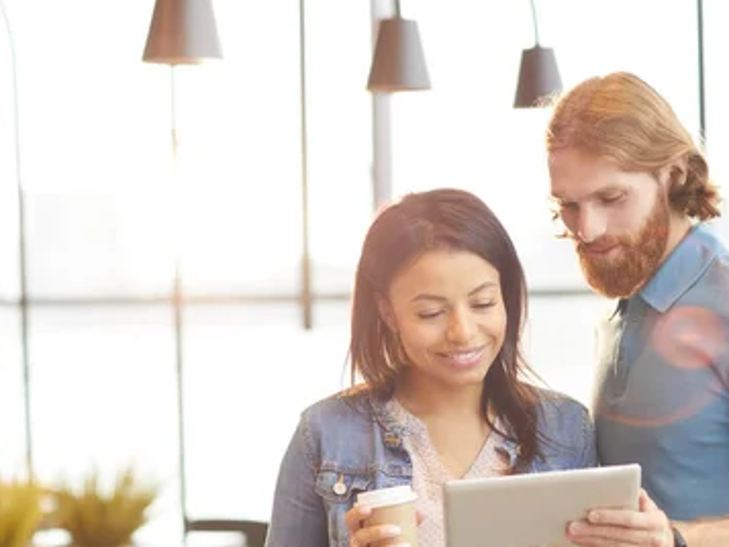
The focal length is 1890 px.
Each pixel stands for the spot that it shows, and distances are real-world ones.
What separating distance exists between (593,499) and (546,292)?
268 inches

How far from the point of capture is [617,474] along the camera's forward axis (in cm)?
242

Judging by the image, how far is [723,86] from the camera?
902cm

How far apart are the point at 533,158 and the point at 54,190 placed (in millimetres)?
3273

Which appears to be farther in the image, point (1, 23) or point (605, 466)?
point (1, 23)

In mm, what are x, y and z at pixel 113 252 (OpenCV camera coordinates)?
(-1537, -131, 11642)

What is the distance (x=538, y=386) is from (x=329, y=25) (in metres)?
7.11

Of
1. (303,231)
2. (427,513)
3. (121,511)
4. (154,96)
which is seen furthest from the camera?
(154,96)

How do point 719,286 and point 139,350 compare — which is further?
point 139,350

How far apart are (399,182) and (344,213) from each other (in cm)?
40

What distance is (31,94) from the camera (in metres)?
11.0

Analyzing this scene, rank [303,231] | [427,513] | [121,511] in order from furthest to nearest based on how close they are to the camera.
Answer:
1. [303,231]
2. [121,511]
3. [427,513]

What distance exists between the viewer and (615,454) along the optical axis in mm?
2743

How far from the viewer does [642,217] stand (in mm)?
2757

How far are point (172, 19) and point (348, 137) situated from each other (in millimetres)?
4984

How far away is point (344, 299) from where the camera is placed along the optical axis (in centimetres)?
960

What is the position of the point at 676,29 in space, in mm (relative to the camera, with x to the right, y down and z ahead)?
(1505, -1175, 9077)

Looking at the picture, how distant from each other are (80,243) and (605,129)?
30.0 feet

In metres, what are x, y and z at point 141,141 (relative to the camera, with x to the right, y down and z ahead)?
(-1.27, -0.75, 10.86)

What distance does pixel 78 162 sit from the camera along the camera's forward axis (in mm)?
11118

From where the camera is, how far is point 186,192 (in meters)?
10.3

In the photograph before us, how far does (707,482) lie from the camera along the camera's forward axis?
2.70m

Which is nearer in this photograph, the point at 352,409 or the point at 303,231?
the point at 352,409
